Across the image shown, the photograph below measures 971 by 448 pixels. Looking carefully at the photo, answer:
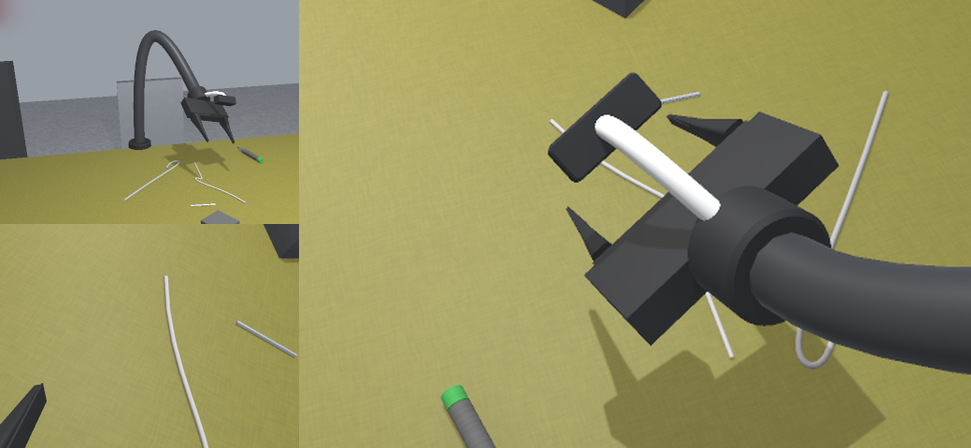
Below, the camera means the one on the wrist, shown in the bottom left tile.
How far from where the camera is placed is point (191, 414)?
0.234 meters

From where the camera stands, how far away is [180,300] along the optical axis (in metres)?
0.278

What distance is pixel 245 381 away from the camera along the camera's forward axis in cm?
26.0

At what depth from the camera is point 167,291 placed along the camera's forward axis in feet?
0.894

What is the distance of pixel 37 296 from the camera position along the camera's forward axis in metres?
0.242

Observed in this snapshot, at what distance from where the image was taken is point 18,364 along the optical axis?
0.216 m
